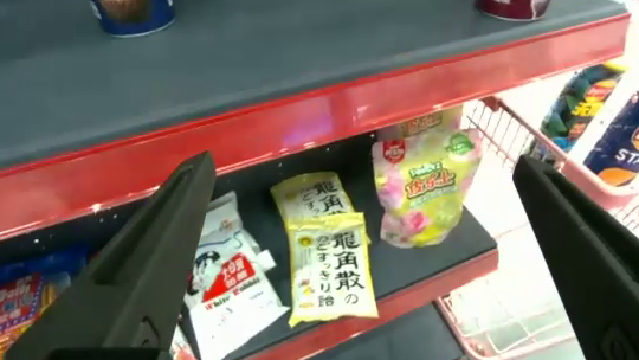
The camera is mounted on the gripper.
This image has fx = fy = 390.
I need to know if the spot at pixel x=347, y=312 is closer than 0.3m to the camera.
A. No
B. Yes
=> A. No
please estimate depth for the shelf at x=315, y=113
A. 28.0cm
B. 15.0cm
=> A. 28.0cm
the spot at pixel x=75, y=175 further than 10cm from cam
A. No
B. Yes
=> B. Yes
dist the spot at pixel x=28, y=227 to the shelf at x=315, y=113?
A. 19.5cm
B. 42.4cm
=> A. 19.5cm
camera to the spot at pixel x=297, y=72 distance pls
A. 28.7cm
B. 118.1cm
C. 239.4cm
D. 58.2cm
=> A. 28.7cm
